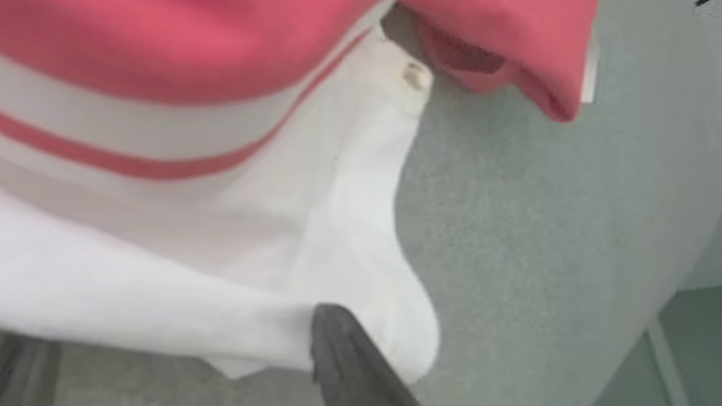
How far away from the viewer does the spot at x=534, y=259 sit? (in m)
Around 0.244 m.
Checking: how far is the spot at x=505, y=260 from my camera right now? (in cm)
The spot at x=505, y=260 sits about 22.9 cm away.
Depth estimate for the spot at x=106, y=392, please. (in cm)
Its depth is about 11.1 cm.
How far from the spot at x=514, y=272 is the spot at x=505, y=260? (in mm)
roughly 8 mm
